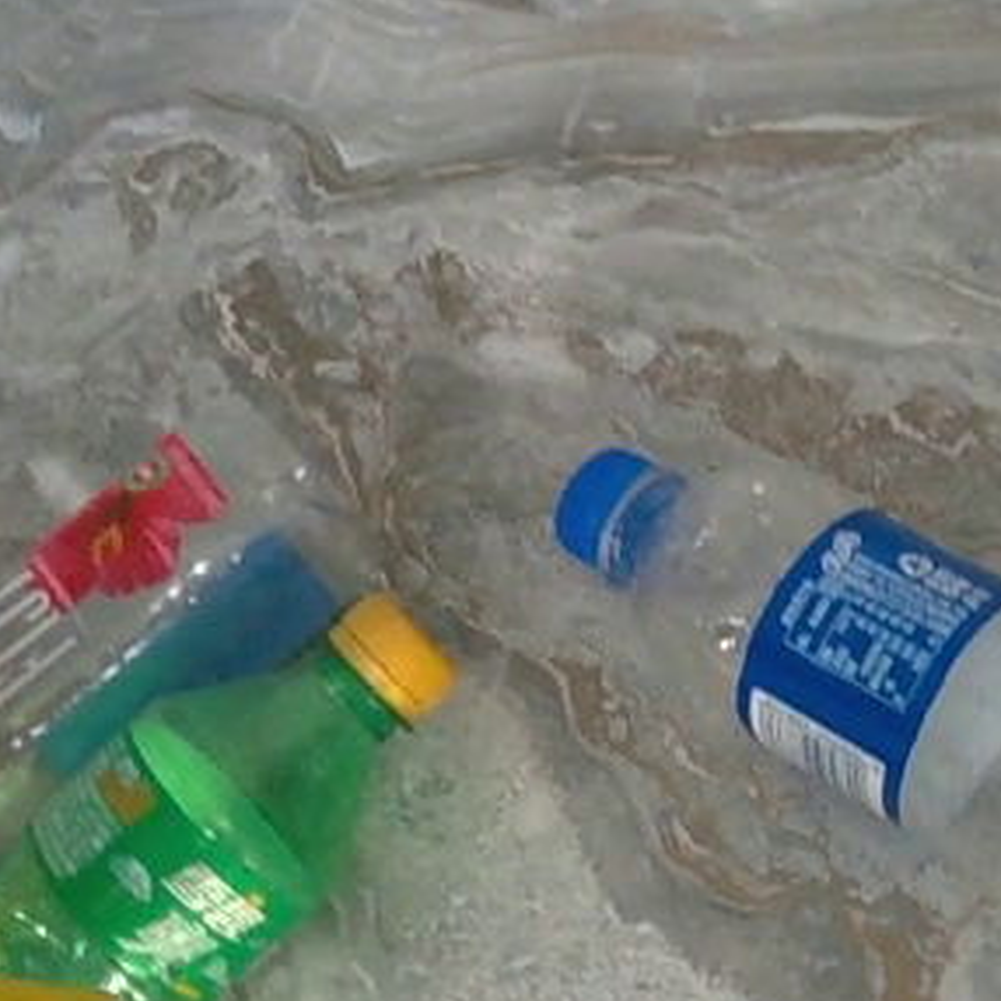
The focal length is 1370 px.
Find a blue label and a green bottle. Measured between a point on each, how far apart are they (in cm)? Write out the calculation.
Blue label: at (866, 628), depth ≈ 27.0 cm
Green bottle: at (197, 841), depth ≈ 28.9 cm
Offset across the image ≈ 14.6 cm
Depth offset = 28.9 − 27.0 = 1.9 cm
Total distance = √(offset across the image² + depth offset²) = √(14.6² + 1.9²) = 14.7 cm
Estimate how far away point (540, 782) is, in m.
0.336
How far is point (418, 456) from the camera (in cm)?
39.3
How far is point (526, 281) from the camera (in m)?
0.414
